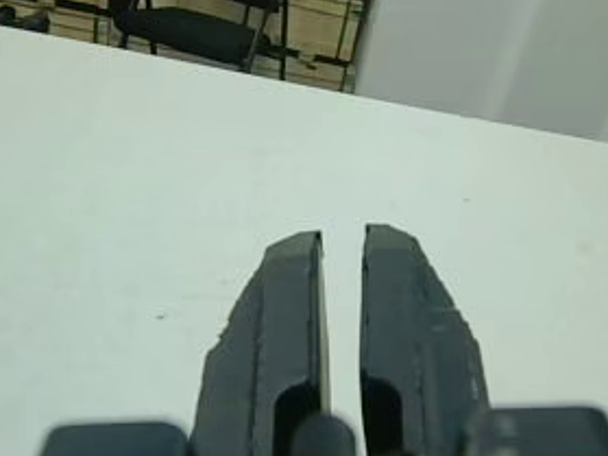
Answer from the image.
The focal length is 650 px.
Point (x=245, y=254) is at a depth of 299 millimetres.
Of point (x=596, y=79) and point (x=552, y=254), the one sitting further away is point (x=596, y=79).
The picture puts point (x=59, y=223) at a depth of 293 millimetres.
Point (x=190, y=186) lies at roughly 355 millimetres from the camera.
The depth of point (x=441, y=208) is 395 millimetres.
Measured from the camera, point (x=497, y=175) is 482 millimetres away.
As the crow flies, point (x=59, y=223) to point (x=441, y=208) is 218 millimetres.
